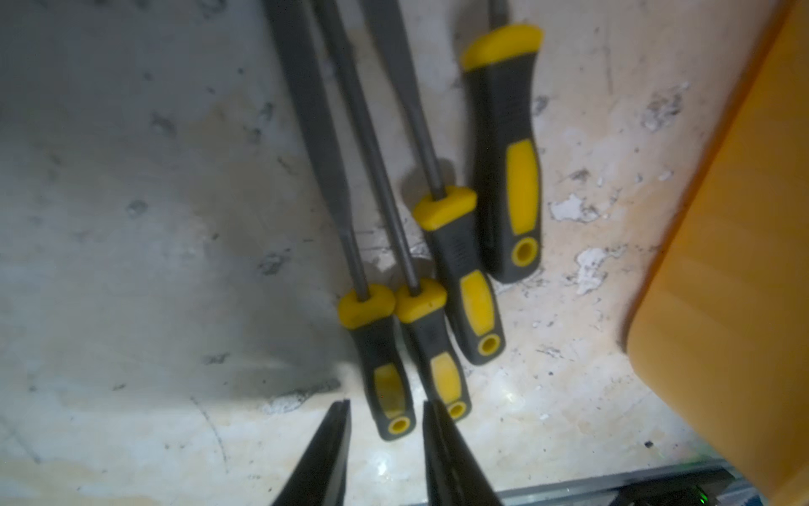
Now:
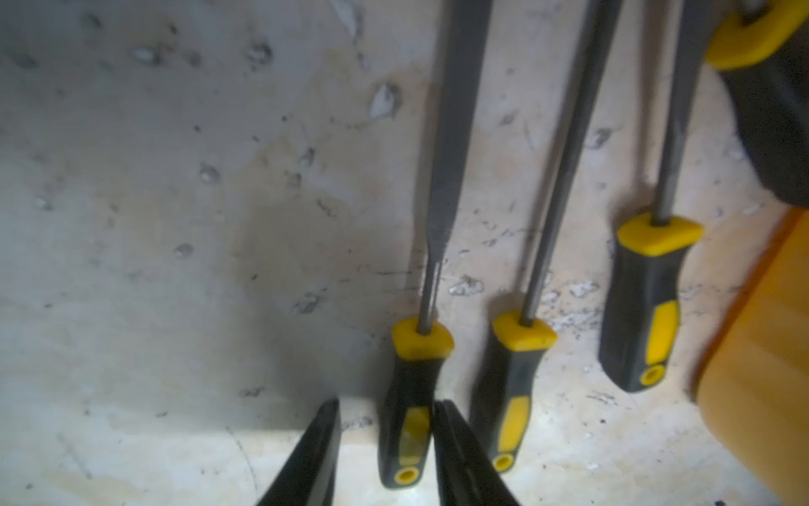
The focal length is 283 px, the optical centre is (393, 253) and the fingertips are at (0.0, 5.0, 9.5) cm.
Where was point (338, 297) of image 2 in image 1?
[302, 257]
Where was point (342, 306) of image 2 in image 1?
[307, 267]
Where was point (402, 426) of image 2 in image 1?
[375, 384]
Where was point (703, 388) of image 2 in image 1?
[631, 339]
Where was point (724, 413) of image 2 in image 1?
[648, 360]
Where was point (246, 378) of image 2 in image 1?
[211, 344]
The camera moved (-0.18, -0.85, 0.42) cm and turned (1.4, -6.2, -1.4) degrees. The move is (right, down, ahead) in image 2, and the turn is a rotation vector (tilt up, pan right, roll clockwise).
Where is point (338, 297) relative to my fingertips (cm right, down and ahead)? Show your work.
Same point in image 1: (302, 257)
Lens distortion: small, but non-square pixels can throw off triangulation
Depth: about 7.6 cm
Right of the camera = (x - centre x) * depth / focal length = (338 - 393) * 7.6 / 283 = -1.5 cm
Down from the camera = (y - centre y) * depth / focal length = (297 - 253) * 7.6 / 283 = 1.2 cm
Offset = (right, down, depth) - fingertips = (-1.5, 1.2, 7.6) - (0.0, 5.0, 9.5) = (-1.5, -3.8, -1.9) cm
If I closed now, would that point be between the fingertips? no
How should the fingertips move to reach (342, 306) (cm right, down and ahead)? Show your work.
Same point in image 1: (307, 267)
Lens distortion: small
With the camera's turn undone = (307, 267) rotated by (-1.4, 6.2, 1.4) degrees = (339, 272)
Disparity in y = 272 - 306 = -34 px
Pixels from centre = 272 - 253 = 19 px
Depth = (focal length * move down - pixels from centre * move ahead) / disparity = (283 * (-0.85) - 19 * 0.42) / (-34) = (-240.55 - 7.98) / (-34) = -248.53 / (-34) = 7.3 cm
Right of the camera = (x - centre x) * depth / focal length = (342 - 393) * 7.3 / 283 = -1.3 cm
Down from the camera = (y - centre y) * depth / focal length = (306 - 253) * 7.3 / 283 = 1.4 cm
Offset = (right, down, depth) - fingertips = (-1.3, 1.4, 7.3) - (0.0, 5.0, 9.5) = (-1.3, -3.6, -2.2) cm
If I closed now, would that point be between the fingertips? no
